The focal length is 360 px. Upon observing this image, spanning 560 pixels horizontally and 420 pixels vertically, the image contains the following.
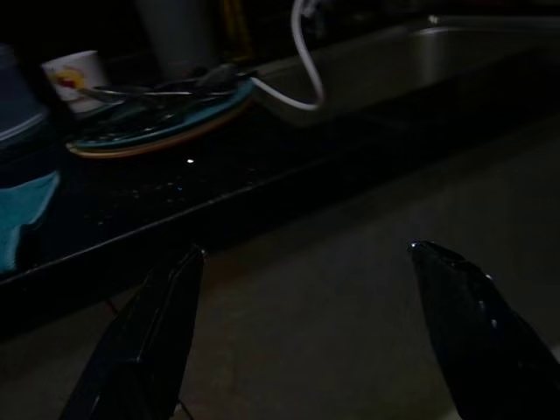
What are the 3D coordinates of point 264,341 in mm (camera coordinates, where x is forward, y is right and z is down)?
(405, -22, 153)

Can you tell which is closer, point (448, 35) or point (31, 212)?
point (31, 212)

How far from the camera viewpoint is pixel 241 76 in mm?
434

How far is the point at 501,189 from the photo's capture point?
45.7cm

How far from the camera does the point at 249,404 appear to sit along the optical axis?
453 millimetres

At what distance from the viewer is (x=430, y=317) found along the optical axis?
3.70 inches

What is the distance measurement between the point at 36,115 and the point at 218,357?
0.464 metres

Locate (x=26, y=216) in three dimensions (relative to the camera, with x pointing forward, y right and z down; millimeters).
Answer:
(291, -212, 7)

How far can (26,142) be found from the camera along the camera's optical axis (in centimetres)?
49.8

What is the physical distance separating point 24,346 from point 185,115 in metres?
0.246

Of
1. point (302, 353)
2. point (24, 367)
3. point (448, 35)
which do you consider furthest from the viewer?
point (448, 35)

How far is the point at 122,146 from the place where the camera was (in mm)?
332

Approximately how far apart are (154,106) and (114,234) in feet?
0.630

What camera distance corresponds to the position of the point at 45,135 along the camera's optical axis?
509 mm

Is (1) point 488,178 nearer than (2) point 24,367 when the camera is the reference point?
No

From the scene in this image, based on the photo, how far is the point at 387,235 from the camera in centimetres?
40.4

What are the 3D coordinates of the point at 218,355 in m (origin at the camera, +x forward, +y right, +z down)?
(0.383, -0.071, 0.160)

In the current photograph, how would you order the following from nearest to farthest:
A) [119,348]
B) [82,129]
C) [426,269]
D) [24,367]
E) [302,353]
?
[119,348], [426,269], [24,367], [82,129], [302,353]

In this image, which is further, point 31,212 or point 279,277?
point 279,277

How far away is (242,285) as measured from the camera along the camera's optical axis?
34.8 centimetres

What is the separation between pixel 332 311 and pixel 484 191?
0.793 feet

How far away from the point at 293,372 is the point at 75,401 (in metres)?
0.442

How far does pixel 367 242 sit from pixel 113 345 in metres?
0.350
